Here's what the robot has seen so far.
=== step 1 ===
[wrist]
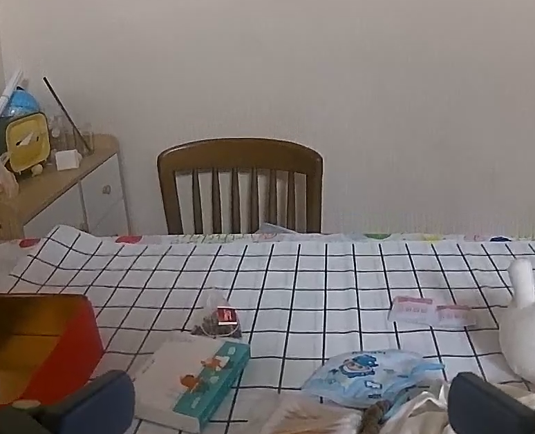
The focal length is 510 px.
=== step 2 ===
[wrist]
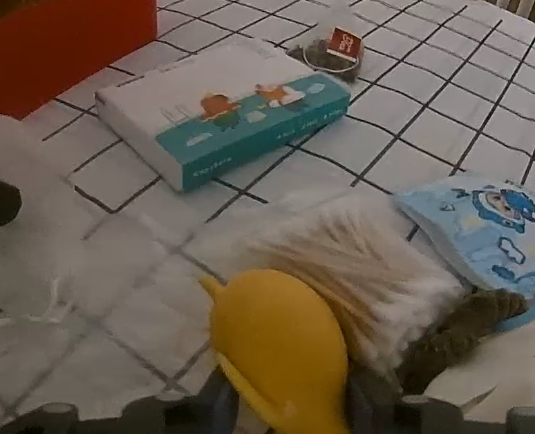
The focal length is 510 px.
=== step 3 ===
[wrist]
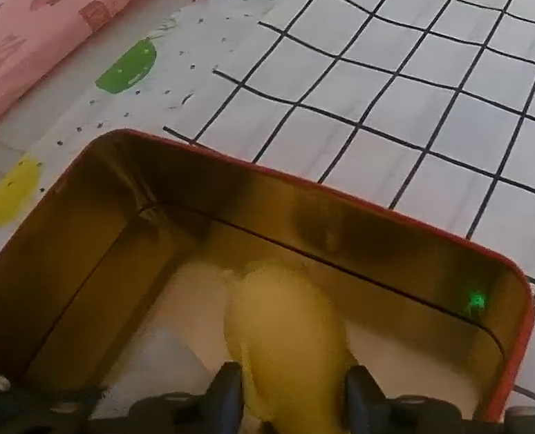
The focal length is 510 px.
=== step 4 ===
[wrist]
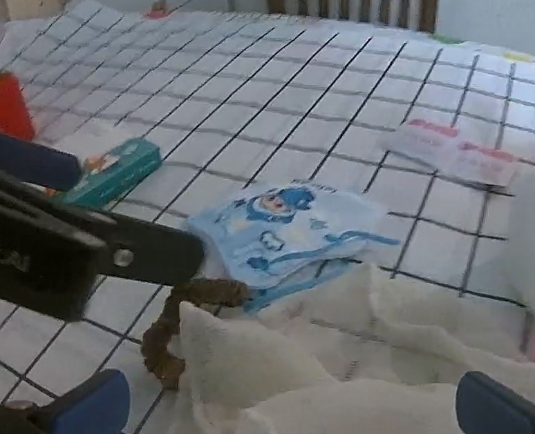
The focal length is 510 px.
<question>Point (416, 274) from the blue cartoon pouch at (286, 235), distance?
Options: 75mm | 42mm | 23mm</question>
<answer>75mm</answer>
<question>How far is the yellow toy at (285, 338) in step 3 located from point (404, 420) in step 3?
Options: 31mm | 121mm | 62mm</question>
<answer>62mm</answer>
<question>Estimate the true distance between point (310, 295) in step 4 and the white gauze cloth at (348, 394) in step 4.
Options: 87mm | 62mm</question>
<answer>87mm</answer>
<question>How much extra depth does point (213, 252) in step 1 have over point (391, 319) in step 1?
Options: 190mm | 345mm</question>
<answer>190mm</answer>
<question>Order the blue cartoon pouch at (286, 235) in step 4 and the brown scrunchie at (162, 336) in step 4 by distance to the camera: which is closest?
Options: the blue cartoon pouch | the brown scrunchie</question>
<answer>the brown scrunchie</answer>
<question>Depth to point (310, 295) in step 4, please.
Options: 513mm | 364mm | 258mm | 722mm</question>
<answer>258mm</answer>
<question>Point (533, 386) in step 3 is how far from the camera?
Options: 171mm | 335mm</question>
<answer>171mm</answer>
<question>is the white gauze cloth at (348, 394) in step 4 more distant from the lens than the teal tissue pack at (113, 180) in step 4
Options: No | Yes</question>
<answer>No</answer>
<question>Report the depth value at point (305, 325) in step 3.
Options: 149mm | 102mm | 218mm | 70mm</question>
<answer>149mm</answer>
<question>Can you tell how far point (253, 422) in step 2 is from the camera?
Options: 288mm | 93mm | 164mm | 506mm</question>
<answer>164mm</answer>
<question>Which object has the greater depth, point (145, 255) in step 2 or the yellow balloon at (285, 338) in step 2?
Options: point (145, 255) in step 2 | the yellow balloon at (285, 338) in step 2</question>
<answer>point (145, 255) in step 2</answer>
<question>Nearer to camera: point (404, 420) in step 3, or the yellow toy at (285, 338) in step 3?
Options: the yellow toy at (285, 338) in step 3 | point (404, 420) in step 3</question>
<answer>point (404, 420) in step 3</answer>
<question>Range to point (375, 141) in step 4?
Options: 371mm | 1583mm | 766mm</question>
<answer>371mm</answer>
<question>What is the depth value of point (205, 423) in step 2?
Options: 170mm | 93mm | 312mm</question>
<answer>93mm</answer>
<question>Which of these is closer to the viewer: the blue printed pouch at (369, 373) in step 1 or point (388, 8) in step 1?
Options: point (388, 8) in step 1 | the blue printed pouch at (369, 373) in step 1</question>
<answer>the blue printed pouch at (369, 373) in step 1</answer>
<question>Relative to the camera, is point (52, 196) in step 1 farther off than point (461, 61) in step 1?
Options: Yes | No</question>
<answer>No</answer>
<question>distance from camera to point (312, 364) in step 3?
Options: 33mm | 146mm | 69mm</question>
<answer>146mm</answer>
